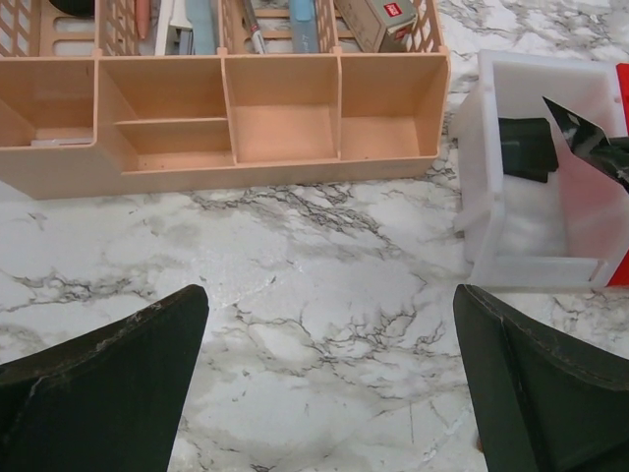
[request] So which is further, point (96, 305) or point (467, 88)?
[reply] point (467, 88)
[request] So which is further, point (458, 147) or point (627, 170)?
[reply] point (458, 147)
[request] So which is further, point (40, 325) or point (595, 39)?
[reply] point (595, 39)
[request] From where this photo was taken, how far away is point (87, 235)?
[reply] ~13.8 inches
